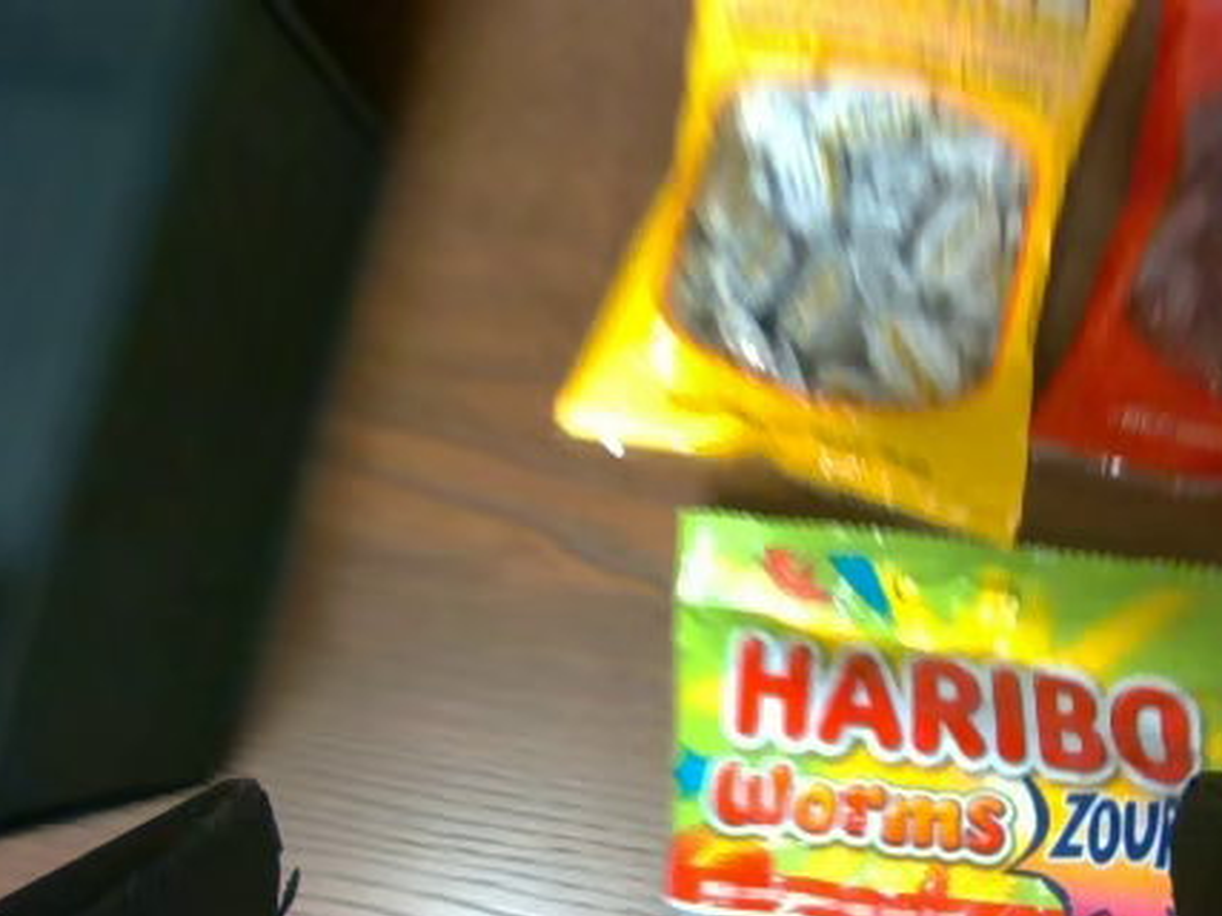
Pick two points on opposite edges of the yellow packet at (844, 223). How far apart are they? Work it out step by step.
Real size ~ 9.2 cm
Edge pixels: (665, 185), (1046, 266)
Apparent size = sqrt((1046 - 665)**2 + (266 - 185)**2) = 390 px
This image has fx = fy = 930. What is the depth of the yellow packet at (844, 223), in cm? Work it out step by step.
Depth = focal length * real size / apparent size = 930 * 9.2 / 390 = 21.9 cm
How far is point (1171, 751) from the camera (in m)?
0.21
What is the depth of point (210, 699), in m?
0.22
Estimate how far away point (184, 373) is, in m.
0.19
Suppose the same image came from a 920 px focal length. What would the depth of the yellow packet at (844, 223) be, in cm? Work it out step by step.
Depth = focal length * real size / apparent size = 920 * 9.2 / 390 = 21.7 cm
